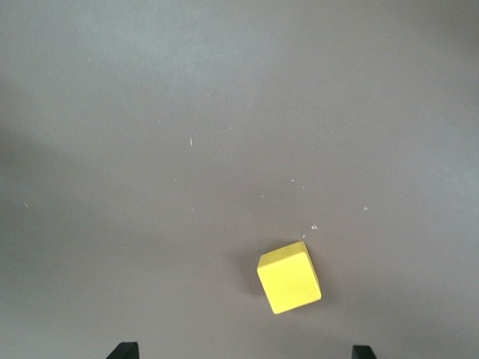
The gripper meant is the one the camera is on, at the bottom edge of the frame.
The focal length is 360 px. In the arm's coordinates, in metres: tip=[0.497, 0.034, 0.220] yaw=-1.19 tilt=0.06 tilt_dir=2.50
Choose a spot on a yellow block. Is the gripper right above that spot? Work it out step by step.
Yellow block: at (285, 269)
Going straight down, the gripper lands at: (270, 249)
Error right in the picture ≈ 0.017 m
Error up in the picture ≈ -0.010 m
Picture right, in the arm's axes = (cos(yaw), sin(yaw)) = (cos(-1.19), sin(-1.19)) = (0.372, -0.928)
Picture up, in the arm's axes = (-sin(yaw), cos(yaw)) = (0.928, 0.372)
Move = error right * picture right + error up * picture up = 0.017 * (0.372, -0.928) + (-0.010) * (0.928, 0.372) = (-0.003, -0.019) m
Target = tip + move = (0.497, 0.034) + (-0.003, -0.019) = (0.494, 0.015) m
Distance to move = sqrt((-0.003)^2 + (-0.019)^2) = 0.019 m
Lined up (within 0.02 m)? 0.019 < 0.02, so yes
